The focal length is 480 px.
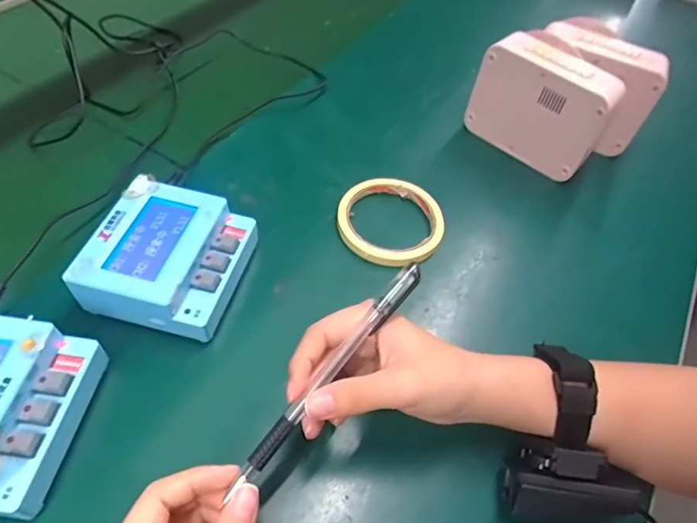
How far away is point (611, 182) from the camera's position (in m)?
0.50

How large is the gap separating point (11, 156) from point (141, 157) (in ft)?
0.39

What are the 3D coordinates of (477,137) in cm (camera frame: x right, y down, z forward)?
(13.8, -13.3, 51.3)

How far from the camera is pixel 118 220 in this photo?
352 mm

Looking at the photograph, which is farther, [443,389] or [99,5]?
[99,5]

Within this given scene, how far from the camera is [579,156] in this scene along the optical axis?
452mm

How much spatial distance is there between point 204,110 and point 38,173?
0.561 ft

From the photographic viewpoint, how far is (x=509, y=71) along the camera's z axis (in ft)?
1.46

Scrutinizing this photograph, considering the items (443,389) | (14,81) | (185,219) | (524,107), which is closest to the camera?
(443,389)

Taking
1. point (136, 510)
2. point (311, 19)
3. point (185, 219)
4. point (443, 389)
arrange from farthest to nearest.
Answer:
point (311, 19) > point (185, 219) > point (443, 389) > point (136, 510)

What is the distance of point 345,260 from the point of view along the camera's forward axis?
1.316 ft

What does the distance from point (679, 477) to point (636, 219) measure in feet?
0.87

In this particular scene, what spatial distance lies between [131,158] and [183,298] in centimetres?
21.9

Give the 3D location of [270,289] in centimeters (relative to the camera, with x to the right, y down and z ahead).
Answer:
(-6.1, 2.2, 37.9)

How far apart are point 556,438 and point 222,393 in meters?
0.22

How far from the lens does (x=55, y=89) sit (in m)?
0.51

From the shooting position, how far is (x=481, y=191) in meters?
0.48

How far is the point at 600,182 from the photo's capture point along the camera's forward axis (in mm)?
499

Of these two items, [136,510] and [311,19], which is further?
[311,19]

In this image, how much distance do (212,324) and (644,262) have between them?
40.4 centimetres

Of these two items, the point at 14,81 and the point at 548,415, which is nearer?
the point at 548,415

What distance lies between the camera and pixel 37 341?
11.49 inches

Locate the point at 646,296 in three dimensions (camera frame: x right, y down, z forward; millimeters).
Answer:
(289, 34, 460)
